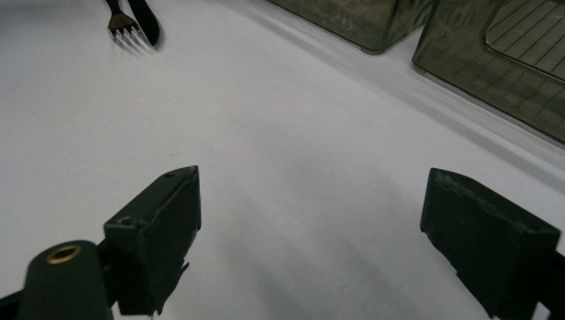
Give me the depth of the fork at <123, 26>. Use inches.
=> 9.5 in
Need depth of the surface at <475, 88> from the camera. Use inches.
=> 6.9 in
The surface at <260, 184> — depth (inches)?
=> 5.8 in
What's the distance from my viewpoint to the surface at <145, 116> (inches)?
=> 7.1 in
The surface at <95, 186> vs the surface at <185, 172>, which is nearer the lens?
=> the surface at <185, 172>
